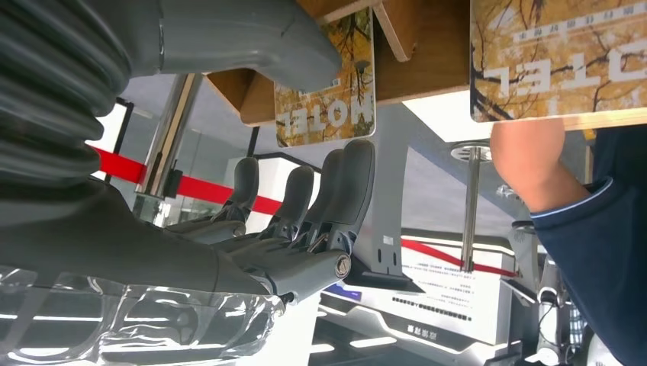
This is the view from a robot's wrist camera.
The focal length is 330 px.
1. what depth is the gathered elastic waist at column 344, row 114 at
I don't see the gathered elastic waist anywhere in the frame.
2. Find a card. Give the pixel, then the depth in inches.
column 326, row 100, 4.7 inches
